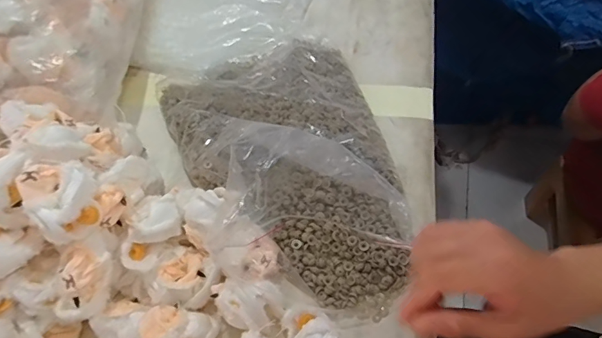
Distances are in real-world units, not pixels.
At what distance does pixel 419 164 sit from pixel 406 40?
17.6 centimetres

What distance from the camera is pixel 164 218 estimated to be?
0.379 metres

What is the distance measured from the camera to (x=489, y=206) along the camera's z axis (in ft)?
3.662

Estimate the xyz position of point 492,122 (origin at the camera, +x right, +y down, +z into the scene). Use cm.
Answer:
(53.7, -13.0, 112.2)

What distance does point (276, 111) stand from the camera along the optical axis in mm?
451

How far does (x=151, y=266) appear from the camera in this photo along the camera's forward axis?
37.0 cm

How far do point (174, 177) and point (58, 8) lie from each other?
24.5 cm

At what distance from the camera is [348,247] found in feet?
1.246

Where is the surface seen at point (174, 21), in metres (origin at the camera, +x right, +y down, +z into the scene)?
(-0.156, -0.185, 0.556)

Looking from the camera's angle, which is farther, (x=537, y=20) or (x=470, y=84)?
(x=470, y=84)

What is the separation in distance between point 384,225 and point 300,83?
0.182 meters

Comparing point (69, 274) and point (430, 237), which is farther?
point (69, 274)

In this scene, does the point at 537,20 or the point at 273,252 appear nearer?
the point at 273,252

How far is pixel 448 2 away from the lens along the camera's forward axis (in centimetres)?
85.7

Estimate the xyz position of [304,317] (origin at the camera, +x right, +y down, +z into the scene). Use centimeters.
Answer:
(0.4, 12.7, 35.0)

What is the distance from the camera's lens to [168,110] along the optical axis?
482 millimetres

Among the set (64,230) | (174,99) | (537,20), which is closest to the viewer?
(64,230)

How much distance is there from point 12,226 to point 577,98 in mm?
709

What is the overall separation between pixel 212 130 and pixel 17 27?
0.207 metres

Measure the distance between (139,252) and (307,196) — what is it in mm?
157

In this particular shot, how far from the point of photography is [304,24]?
21.42 inches

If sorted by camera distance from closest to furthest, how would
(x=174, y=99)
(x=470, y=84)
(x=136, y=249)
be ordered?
1. (x=136, y=249)
2. (x=174, y=99)
3. (x=470, y=84)

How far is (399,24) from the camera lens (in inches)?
20.37
